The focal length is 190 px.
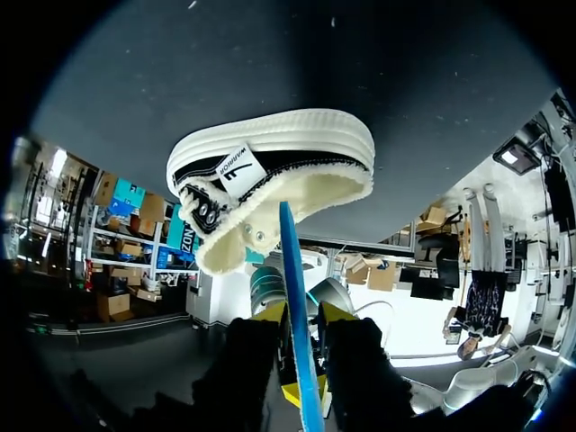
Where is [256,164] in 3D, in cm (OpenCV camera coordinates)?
(-3.1, -4.7, 12.7)

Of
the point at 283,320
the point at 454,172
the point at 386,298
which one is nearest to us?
the point at 283,320

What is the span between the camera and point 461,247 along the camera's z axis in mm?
1873

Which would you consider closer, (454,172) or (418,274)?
(454,172)

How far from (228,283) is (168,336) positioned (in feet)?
6.249

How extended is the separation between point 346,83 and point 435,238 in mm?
2402

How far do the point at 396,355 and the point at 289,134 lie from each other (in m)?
3.872

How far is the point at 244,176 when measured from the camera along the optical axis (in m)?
0.129

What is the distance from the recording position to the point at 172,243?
1.664 feet

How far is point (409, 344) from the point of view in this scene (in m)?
2.570

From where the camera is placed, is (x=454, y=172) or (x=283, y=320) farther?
(x=454, y=172)

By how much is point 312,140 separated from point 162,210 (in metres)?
1.747

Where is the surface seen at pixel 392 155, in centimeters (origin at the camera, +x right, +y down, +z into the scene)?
(8.7, -7.0, 15.3)

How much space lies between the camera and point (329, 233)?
2.070 feet

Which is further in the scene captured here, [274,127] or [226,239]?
[226,239]

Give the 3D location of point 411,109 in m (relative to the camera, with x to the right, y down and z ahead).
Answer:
(0.076, -0.082, 0.093)

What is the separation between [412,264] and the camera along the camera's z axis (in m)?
2.338

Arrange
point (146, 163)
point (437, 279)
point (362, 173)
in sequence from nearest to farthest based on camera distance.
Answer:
point (362, 173), point (146, 163), point (437, 279)

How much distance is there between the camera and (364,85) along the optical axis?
8.7 cm

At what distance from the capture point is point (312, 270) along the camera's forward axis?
3338 mm

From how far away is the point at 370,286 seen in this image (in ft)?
5.561

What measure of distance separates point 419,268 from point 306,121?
3.003 metres

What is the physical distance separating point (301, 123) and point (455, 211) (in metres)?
2.635
